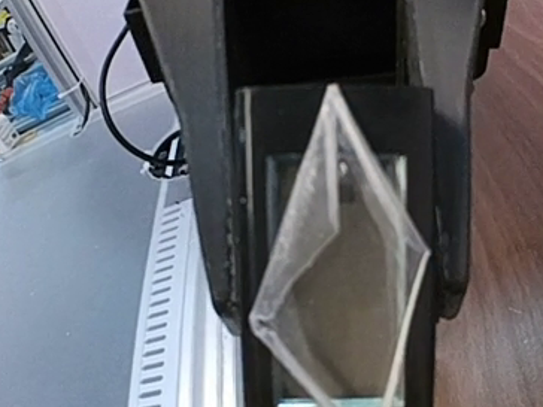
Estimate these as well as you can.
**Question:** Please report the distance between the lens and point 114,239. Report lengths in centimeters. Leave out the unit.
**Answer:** 45.5

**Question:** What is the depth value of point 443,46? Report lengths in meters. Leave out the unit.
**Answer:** 0.082

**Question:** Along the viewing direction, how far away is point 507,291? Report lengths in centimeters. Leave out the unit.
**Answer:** 27.1

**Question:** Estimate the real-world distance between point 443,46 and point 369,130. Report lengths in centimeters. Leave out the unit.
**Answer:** 2.7

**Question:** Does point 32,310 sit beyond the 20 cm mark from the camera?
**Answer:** yes

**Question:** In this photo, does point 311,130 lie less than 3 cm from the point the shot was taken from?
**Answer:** no

